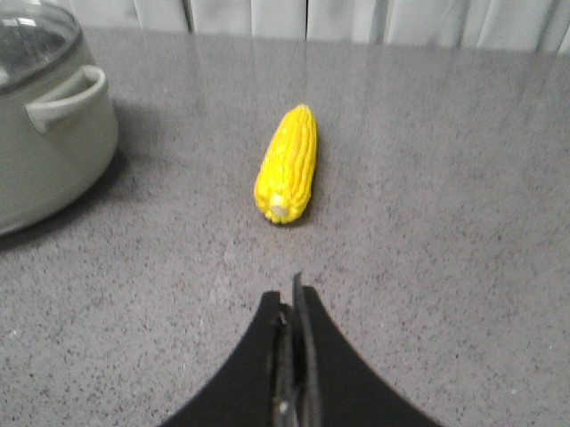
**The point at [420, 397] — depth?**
Depth: 29.0 cm.

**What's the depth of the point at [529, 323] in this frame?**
I'd say 32.9 cm.

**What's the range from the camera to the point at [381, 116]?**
Depth: 54.1 cm.

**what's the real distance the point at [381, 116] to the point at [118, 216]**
approx 32.6 cm

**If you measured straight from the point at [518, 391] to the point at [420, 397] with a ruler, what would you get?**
Around 6.5 cm, point to point.

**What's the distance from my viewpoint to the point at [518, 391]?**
That's 29.2 cm.

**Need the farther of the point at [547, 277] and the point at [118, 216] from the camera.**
Looks like the point at [118, 216].

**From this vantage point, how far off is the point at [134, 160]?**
Close to 47.9 cm.

